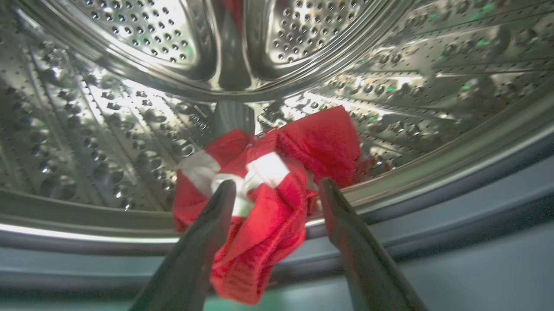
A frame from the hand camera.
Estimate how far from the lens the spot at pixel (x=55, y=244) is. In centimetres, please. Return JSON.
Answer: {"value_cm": 10.6}
